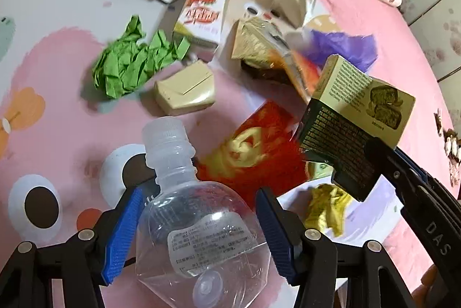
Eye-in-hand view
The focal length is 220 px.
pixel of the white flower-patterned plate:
not in this picture
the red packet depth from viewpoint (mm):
161
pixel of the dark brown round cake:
can't see any dark brown round cake
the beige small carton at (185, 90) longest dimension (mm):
59
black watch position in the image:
not in this picture
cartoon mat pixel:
(50, 112)
